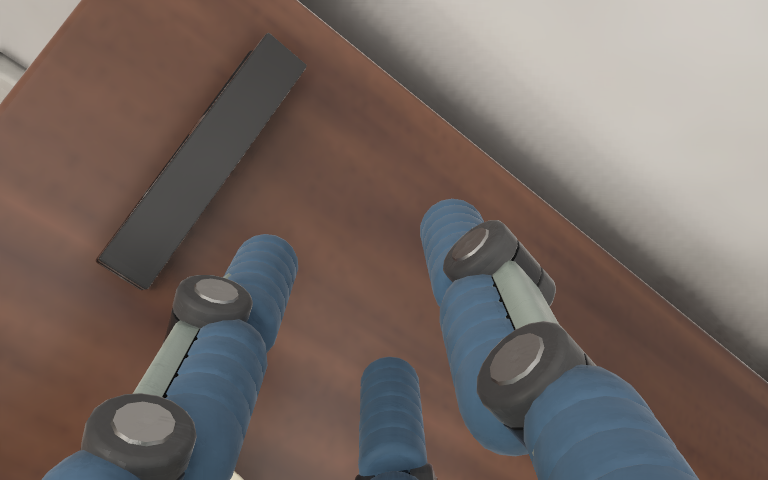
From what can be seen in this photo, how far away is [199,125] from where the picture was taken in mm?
203

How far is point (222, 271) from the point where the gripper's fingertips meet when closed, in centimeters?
6.9

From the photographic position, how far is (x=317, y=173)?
9.31 inches

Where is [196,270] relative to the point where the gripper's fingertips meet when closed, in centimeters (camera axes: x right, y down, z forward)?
(-5.4, -0.9, 4.5)

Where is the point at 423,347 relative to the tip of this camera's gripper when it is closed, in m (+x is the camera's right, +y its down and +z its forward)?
(0.018, 0.021, 0.084)

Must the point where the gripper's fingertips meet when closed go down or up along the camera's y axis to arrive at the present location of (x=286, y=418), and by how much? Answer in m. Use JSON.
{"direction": "down", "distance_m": 0.039}

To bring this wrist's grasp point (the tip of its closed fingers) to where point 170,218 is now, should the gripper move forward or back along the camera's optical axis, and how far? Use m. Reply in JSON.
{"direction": "forward", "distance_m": 0.032}

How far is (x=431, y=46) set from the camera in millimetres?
267

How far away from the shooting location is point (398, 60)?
28.3 cm

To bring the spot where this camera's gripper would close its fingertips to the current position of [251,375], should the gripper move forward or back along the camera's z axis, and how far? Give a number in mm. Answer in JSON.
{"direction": "back", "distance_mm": 46}

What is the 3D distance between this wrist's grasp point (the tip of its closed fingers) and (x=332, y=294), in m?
0.069

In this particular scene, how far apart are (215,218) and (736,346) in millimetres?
310

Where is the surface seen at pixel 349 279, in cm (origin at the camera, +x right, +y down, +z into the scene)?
(-1.2, 1.4, 23.8)

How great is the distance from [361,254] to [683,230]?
6.13 inches

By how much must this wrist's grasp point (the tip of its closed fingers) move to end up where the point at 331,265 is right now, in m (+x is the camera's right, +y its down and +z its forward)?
(-0.014, -0.010, 0.069)

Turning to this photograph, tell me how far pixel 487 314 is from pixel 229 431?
0.145 feet

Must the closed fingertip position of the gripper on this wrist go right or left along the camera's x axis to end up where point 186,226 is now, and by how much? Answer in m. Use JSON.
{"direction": "left", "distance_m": 0.054}

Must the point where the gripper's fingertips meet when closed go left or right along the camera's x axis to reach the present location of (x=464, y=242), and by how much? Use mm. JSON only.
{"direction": "right", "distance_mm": 19}

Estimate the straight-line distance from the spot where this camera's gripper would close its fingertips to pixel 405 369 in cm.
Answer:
2.4

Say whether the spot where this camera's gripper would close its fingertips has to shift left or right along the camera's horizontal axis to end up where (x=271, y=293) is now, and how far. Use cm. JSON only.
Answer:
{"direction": "left", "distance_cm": 2.0}
